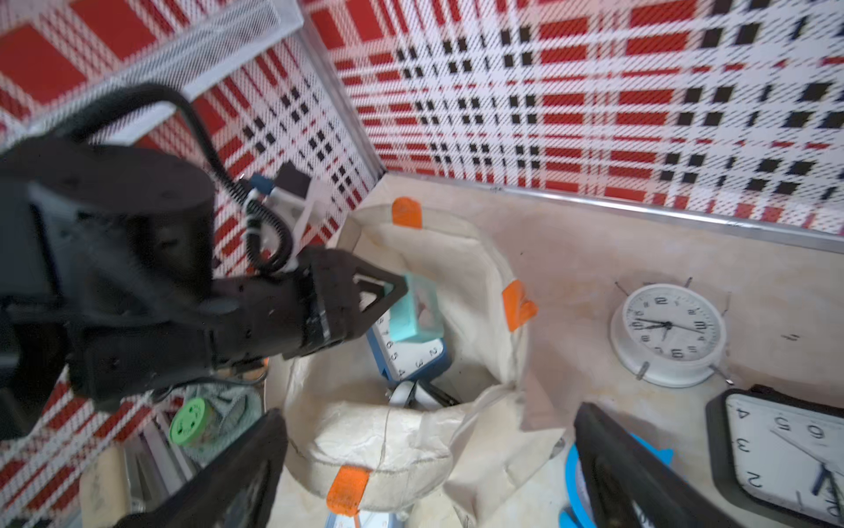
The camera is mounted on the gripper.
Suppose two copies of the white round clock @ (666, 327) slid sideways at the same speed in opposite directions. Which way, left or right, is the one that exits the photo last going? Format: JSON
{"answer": "left"}
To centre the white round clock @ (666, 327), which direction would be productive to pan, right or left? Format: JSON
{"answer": "right"}
